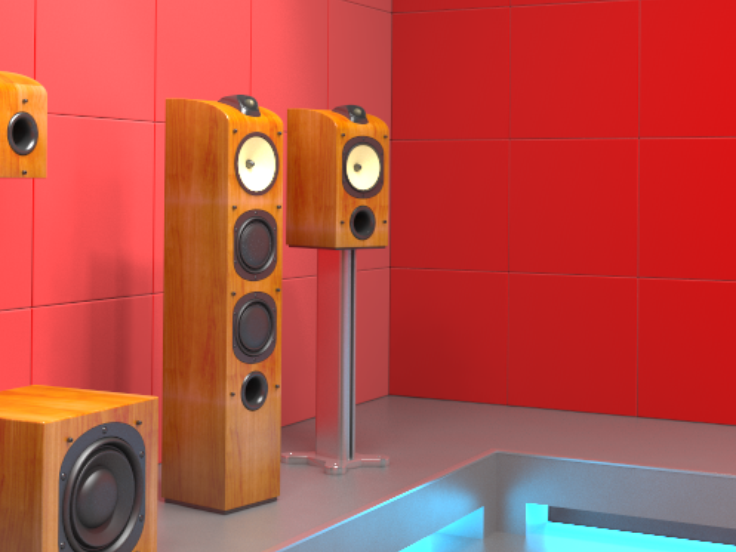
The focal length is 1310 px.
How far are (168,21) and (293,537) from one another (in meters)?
1.60

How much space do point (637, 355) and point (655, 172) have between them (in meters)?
0.66

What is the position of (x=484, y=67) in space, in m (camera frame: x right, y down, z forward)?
(0.44, -0.79, 4.92)

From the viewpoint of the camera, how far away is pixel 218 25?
407cm

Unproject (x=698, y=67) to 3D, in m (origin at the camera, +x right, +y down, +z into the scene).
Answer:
(1.16, -0.73, 4.54)

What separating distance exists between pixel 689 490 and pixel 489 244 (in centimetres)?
142

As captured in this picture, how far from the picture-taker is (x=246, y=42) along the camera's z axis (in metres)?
4.21

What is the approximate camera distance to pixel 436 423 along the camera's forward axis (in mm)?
4583

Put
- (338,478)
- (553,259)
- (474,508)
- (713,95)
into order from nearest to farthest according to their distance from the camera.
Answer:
(338,478), (474,508), (713,95), (553,259)

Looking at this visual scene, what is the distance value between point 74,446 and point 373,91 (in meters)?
2.63

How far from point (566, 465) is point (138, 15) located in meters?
1.84

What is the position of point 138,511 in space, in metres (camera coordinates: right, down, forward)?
(-0.48, 0.49, 2.83)

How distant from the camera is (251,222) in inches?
131

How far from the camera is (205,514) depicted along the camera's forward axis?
333cm

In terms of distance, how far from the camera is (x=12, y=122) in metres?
2.98

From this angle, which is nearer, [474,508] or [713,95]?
[474,508]

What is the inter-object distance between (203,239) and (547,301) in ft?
6.19

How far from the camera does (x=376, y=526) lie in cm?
343

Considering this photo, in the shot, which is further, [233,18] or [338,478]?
[233,18]

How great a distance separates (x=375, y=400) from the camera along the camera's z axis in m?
5.08

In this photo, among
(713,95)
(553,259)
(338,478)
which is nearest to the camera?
(338,478)

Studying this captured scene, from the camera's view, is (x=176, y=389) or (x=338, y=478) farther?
(x=338, y=478)

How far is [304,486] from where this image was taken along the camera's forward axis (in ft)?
11.9
